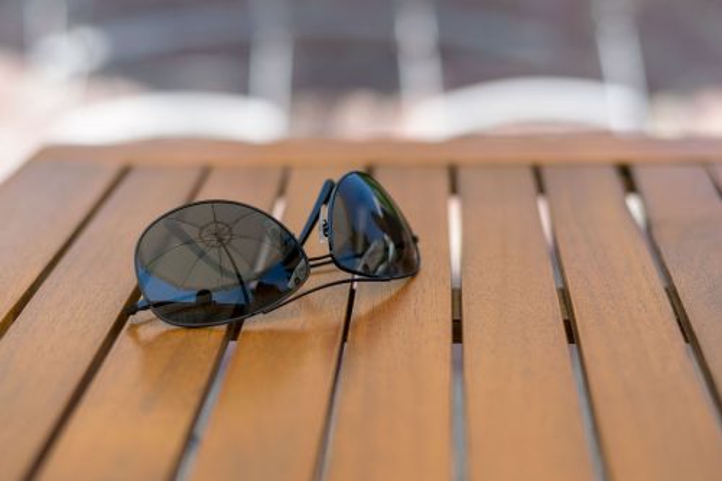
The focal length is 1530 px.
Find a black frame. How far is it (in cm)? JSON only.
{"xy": [302, 240], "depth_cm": 68.6}
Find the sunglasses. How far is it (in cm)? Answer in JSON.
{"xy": [266, 253], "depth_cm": 65.2}
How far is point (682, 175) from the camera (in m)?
0.779
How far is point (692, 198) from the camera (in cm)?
75.0
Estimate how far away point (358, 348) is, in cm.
61.5
